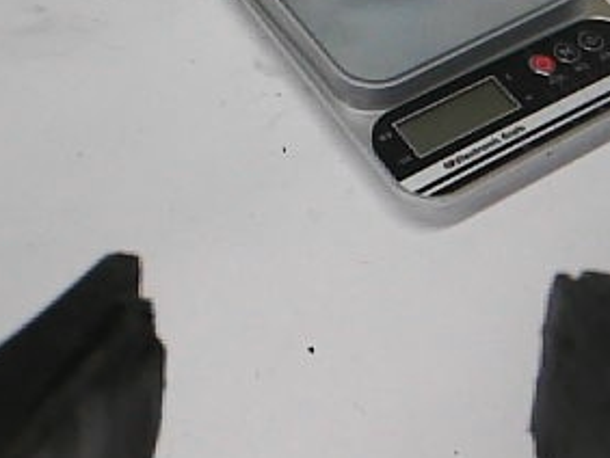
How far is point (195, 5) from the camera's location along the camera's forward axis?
1.677 feet

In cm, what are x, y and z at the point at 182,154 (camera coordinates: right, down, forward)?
(-5.3, -3.2, 46.1)

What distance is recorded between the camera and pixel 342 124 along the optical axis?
44.5cm

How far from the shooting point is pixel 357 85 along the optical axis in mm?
434

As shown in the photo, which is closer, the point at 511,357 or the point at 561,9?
the point at 511,357

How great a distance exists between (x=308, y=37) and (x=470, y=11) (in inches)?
2.87

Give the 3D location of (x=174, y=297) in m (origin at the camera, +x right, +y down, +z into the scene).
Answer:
(-0.050, 0.026, 0.423)

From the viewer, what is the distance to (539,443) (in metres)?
0.122

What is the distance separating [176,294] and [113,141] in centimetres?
8.3

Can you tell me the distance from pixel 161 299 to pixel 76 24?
0.158 metres

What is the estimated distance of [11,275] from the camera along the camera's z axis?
43.0cm

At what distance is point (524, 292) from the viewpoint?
1.382ft

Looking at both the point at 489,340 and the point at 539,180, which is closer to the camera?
the point at 489,340

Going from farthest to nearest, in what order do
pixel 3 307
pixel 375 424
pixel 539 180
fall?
pixel 539 180, pixel 3 307, pixel 375 424

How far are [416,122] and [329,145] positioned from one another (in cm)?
4.3

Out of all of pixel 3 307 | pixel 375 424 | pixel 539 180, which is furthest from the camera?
pixel 539 180

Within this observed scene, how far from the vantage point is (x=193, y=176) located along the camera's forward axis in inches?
17.89

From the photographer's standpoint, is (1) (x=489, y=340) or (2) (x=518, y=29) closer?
(1) (x=489, y=340)

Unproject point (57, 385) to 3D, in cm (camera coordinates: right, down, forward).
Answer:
(-2.0, 1.3, 9.1)

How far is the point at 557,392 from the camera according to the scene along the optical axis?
0.116 meters

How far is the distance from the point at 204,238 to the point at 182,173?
34 mm

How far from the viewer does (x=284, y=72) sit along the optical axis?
0.486 metres
